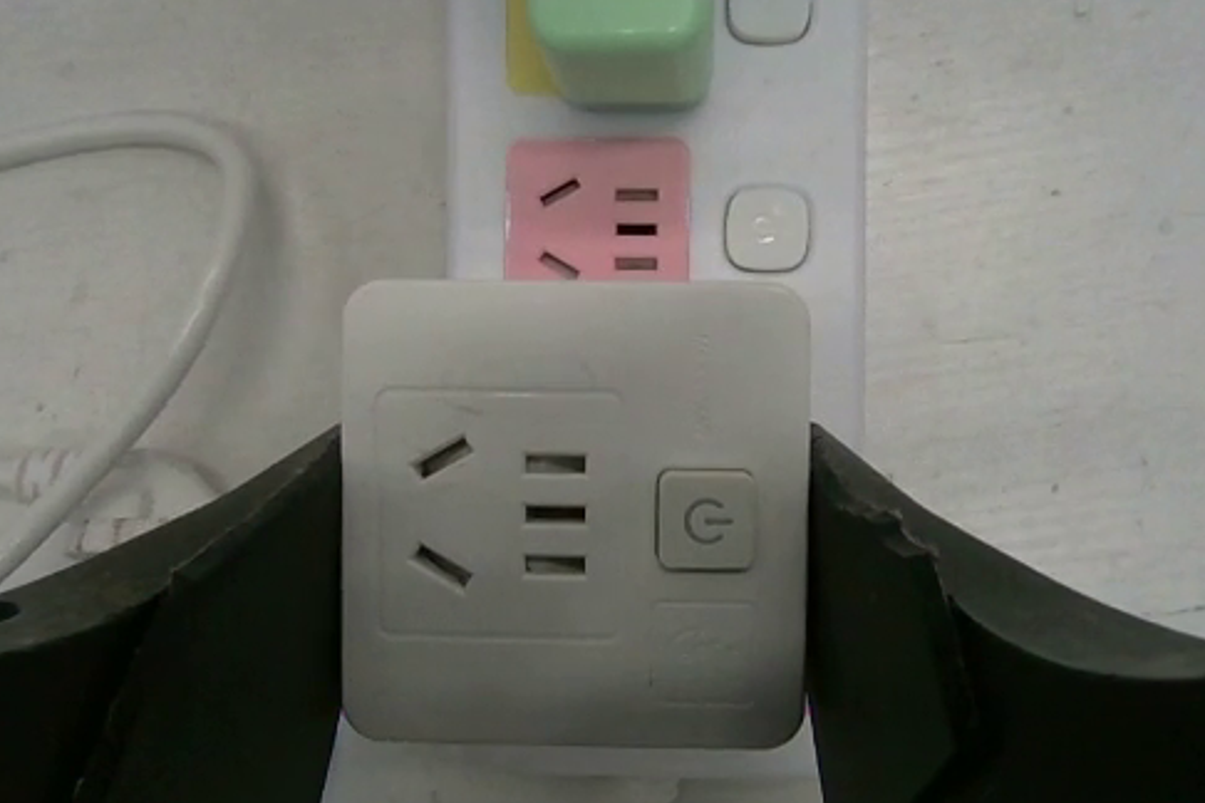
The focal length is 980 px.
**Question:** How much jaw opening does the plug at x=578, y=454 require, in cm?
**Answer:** 5.7cm

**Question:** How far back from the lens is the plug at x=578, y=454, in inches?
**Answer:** 4.7in

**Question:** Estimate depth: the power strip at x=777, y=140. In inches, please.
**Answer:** 6.9in

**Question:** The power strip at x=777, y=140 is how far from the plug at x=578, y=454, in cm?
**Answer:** 8.3cm

